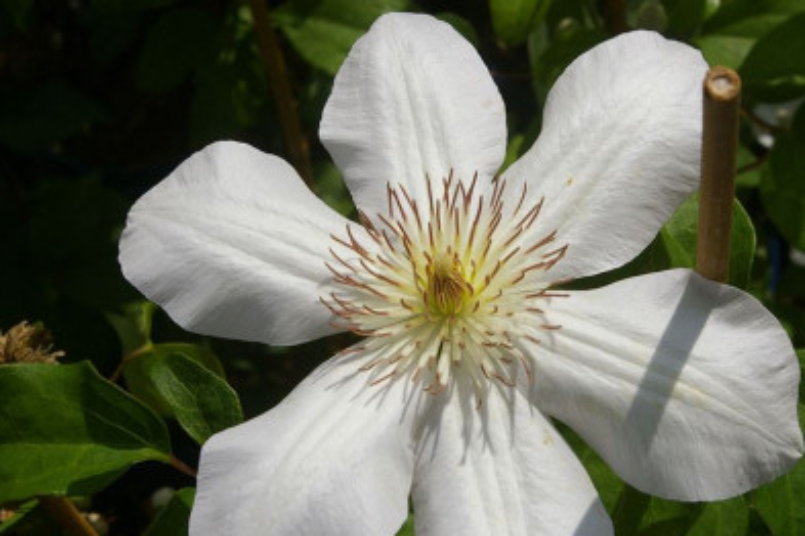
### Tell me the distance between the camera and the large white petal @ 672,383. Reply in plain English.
364 millimetres, roughly.

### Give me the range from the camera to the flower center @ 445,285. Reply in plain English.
Its depth is about 388 millimetres.

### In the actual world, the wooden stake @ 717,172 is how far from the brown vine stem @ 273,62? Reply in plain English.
About 217 millimetres, straight-line.

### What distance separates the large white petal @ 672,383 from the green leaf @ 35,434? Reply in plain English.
Around 134 millimetres.

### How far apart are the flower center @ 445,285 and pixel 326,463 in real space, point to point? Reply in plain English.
Looks like 47 millimetres.

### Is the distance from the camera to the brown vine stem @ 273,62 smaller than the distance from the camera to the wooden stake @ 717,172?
No.

